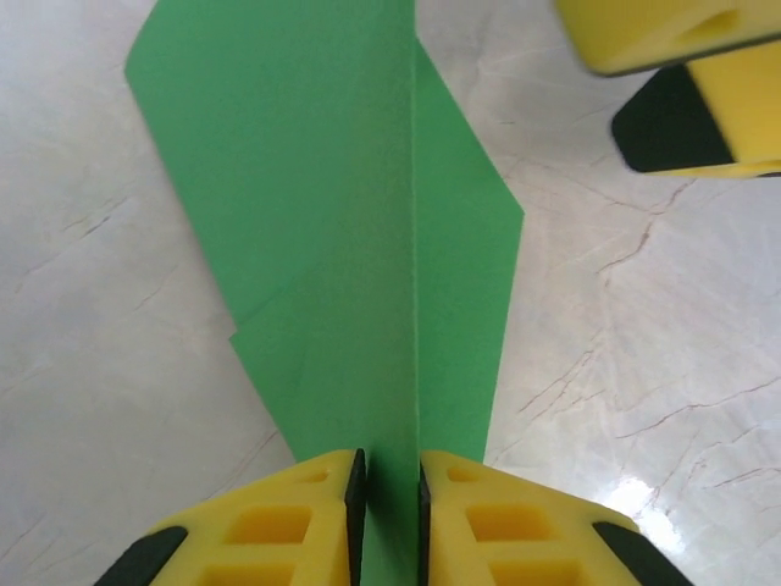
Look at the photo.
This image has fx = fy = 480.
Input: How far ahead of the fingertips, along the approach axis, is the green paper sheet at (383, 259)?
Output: About 52 mm.
